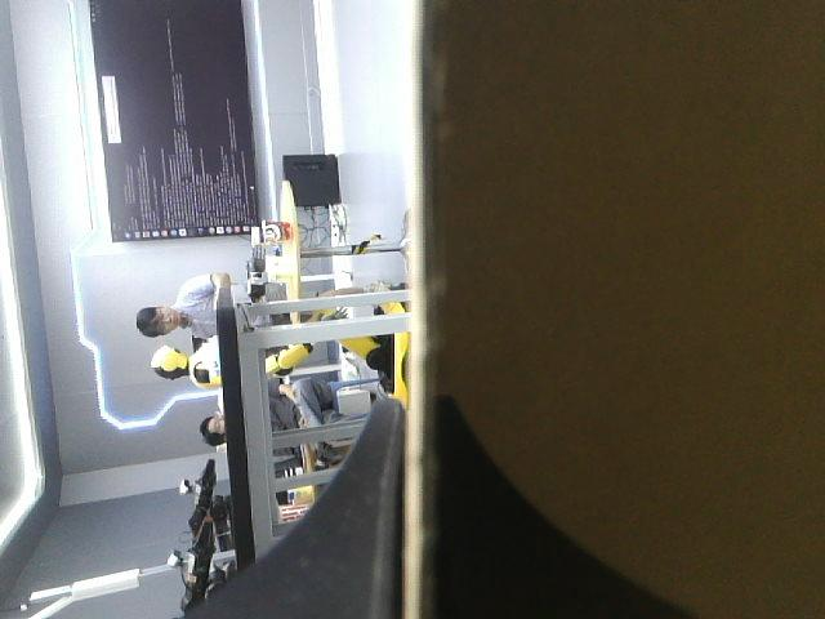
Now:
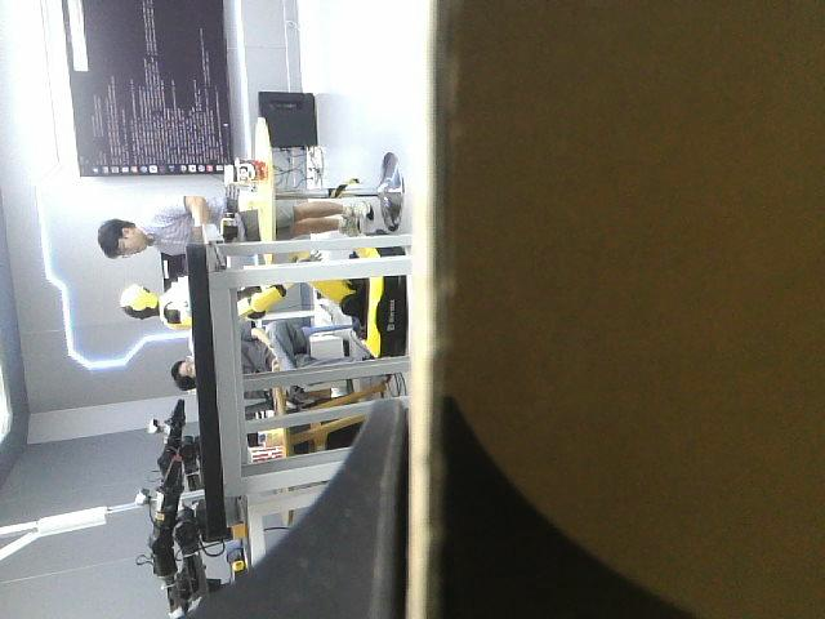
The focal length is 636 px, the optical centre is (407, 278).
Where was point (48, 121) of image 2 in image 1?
[83, 191]
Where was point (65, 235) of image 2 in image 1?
[98, 298]
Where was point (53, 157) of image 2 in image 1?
[88, 225]
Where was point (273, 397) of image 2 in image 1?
[302, 454]
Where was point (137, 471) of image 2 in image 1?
[168, 532]
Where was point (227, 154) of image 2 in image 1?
[254, 215]
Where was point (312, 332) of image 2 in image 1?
[339, 386]
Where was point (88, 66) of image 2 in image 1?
[121, 138]
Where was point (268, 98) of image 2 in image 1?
[292, 161]
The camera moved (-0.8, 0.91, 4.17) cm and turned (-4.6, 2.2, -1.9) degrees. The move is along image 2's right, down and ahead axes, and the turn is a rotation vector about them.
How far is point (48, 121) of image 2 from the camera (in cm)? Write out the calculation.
In image 1: (83, 191)
Lens distortion: small
Without the rotation = (83, 191) rotated by (4.6, -2.2, 1.9) degrees = (50, 124)
Disparity in y = 124 - 121 = 3 px, too small to triangulate
Depth ≈ 503.5 cm
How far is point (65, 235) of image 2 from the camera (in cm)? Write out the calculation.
In image 1: (98, 298)
Lens distortion: small
Without the rotation = (98, 298) rotated by (4.6, -2.2, 1.9) degrees = (67, 236)
Disparity in x = 67 - 65 = 2 px, too small to triangulate
Depth ≈ 525.8 cm
